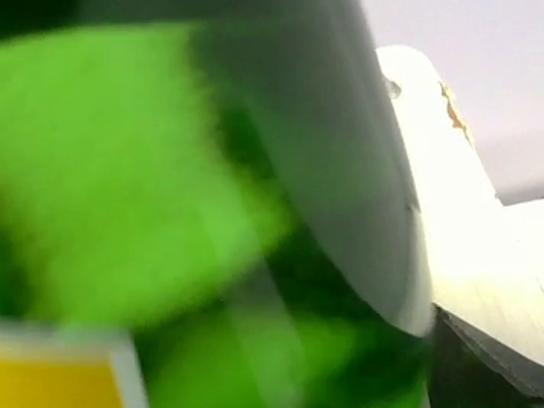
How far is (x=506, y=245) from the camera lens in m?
0.16

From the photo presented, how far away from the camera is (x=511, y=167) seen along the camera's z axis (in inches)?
21.38

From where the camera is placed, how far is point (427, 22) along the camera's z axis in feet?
1.31

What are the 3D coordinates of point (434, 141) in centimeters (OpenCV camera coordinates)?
(5.0, -1.9, 18.5)

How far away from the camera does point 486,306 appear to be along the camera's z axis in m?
0.15

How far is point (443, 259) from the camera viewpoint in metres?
0.16

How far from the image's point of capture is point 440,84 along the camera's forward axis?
19.9 cm

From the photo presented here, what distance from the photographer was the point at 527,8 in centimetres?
40.4

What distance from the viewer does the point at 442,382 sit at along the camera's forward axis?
5.15 inches

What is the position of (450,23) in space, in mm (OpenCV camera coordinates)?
(116, -118, 402)

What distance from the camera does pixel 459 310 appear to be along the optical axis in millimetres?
152

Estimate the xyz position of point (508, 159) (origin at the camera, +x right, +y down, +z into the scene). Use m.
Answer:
(0.208, -0.039, 0.534)
